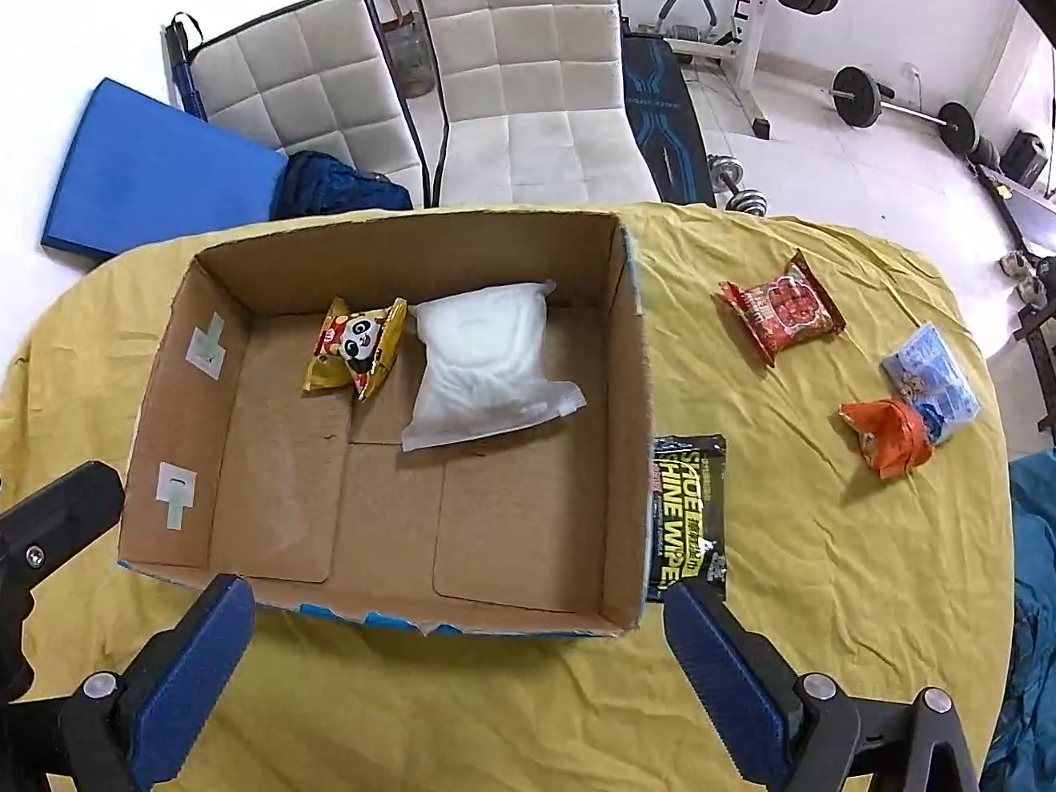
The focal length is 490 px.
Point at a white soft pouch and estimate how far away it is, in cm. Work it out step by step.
Location: (486, 367)
Edge pixels: (465, 292), (496, 435)
Apparent span = sqrt((496 - 465)**2 + (435 - 292)**2) = 146 px
Physical span ~ 10.2 cm
Distance = focal length * physical span / apparent span = 490 * 10.2 / 146 = 34.2 cm
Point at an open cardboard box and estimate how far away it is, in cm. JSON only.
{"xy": [630, 391], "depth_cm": 28.2}
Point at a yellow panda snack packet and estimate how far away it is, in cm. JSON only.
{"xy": [358, 351], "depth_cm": 34.7}
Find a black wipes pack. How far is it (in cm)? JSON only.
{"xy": [690, 520], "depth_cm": 31.6}
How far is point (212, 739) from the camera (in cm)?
32.3
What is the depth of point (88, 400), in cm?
44.5
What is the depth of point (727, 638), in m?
0.080
